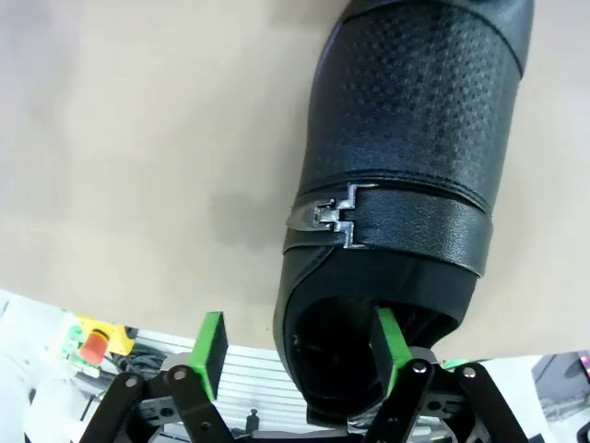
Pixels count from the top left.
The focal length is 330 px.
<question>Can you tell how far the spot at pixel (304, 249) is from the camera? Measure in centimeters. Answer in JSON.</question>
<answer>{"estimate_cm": 13.2}</answer>
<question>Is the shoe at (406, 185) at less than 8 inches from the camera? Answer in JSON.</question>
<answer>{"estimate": true}</answer>
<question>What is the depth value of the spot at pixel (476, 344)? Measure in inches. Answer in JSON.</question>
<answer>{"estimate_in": 10.8}</answer>
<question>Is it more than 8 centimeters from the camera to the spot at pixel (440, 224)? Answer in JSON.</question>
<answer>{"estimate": true}</answer>
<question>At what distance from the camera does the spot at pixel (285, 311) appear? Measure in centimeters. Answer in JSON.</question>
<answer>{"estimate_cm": 13.8}</answer>
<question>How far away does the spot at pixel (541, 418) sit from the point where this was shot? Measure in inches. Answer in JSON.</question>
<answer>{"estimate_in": 14.1}</answer>
